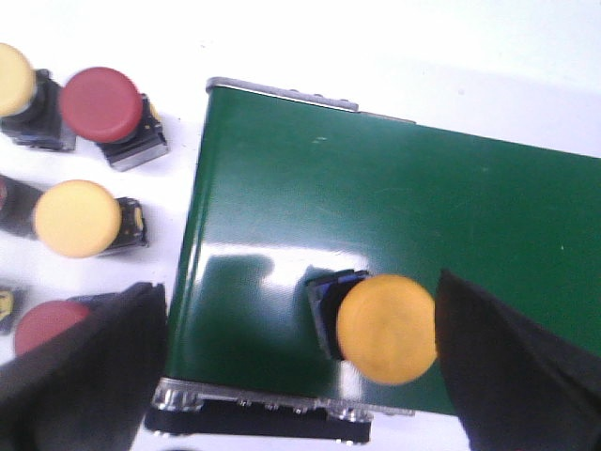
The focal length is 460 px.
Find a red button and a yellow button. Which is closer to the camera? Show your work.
Red button: pixel (100, 101), depth ≈ 22.7 cm
Yellow button: pixel (385, 324), depth ≈ 18.1 cm
Comparison: 18.1 < 22.7
Closer to the camera: yellow button
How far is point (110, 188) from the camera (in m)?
0.29
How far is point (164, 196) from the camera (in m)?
0.30
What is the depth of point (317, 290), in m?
0.22
